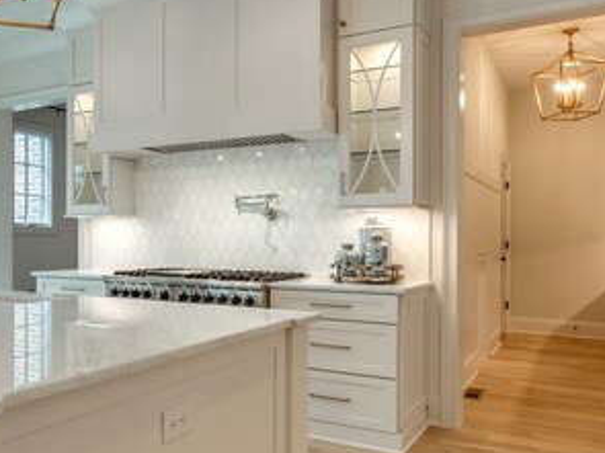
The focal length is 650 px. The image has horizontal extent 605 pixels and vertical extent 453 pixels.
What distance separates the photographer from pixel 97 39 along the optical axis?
437cm

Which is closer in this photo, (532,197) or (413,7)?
(413,7)

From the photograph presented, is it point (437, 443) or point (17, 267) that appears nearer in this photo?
point (437, 443)

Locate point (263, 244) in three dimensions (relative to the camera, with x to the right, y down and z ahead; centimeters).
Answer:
(-27, 12, 434)

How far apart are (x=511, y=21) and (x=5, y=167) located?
4389 mm

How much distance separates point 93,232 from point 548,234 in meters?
5.02

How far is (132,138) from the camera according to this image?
167 inches

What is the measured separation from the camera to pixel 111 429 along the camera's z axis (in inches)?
55.8

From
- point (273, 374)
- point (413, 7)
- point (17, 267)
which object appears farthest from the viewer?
point (17, 267)

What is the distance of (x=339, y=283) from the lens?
12.1 feet

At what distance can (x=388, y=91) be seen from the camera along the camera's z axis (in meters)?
3.71

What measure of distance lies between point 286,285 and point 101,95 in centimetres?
194

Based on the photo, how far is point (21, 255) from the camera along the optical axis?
698 cm

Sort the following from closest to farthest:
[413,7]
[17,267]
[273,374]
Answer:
[273,374]
[413,7]
[17,267]

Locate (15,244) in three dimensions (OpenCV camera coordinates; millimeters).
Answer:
(-3167, 206, 6866)

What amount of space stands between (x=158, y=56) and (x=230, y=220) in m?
1.20

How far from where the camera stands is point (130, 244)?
4.84 meters

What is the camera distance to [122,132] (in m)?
4.28

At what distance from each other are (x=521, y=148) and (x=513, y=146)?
9cm

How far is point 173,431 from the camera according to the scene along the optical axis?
63.5 inches

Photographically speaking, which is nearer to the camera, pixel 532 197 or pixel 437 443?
pixel 437 443

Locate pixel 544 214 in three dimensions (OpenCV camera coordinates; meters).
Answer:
(2.62, -0.16, 7.64)

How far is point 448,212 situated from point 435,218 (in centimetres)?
8
